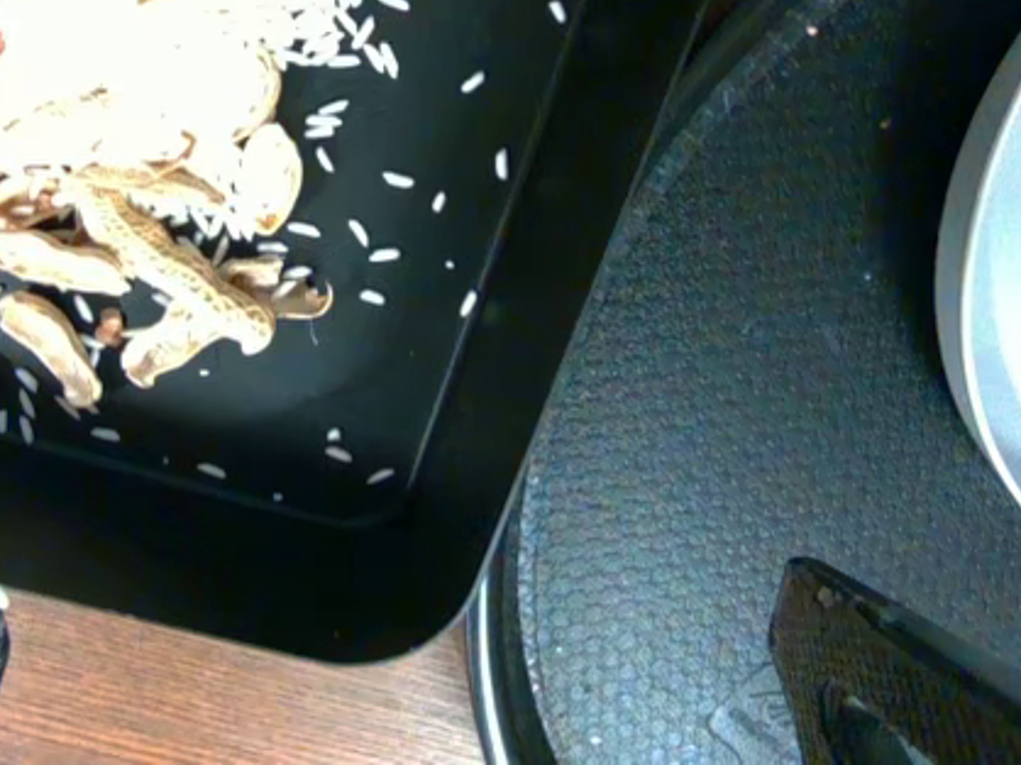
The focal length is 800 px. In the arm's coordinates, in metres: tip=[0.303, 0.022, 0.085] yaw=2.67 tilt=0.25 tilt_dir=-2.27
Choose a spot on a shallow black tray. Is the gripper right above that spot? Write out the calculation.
Shallow black tray: pixel (308, 560)
Going straight down, the gripper lands at: (367, 388)
Error right in the picture: about -0.014 m
Error up in the picture: about -0.037 m
Picture right, in the arm's axes = (cos(yaw), sin(yaw)) = (cos(2.67), sin(2.67)) = (-0.891, 0.454)
Picture up, in the arm's axes = (-sin(yaw), cos(yaw)) = (-0.454, -0.891)
Move = error right * picture right + error up * picture up = -0.014 * (-0.891, 0.454) + (-0.037) * (-0.454, -0.891) = (0.029, 0.027) m
Target = tip + move = (0.303, 0.022) + (0.029, 0.027) = (0.332, 0.049) m
Distance to move = sqrt(0.029^2 + 0.027^2) = 0.040 m
Lined up (within 0.02 m)? 0.040 >= 0.02, so no
